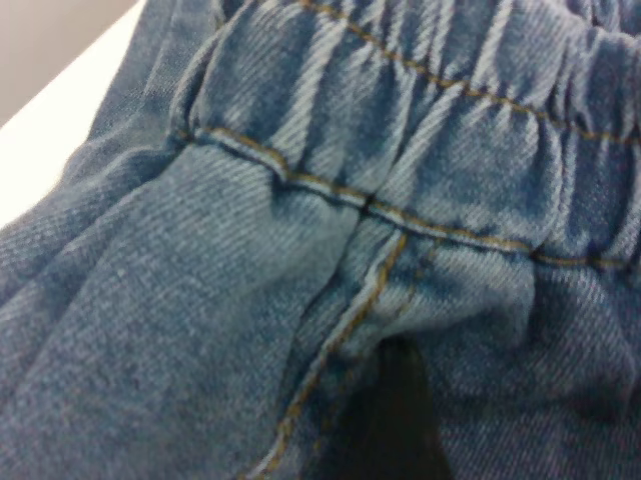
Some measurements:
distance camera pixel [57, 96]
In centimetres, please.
22.1 cm.
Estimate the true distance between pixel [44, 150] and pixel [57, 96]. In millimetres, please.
22 mm.
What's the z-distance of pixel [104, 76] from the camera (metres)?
0.222 m.
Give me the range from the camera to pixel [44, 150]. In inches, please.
8.4 in.
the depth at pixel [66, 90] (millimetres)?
221 mm.
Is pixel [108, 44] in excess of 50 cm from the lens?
Nope.
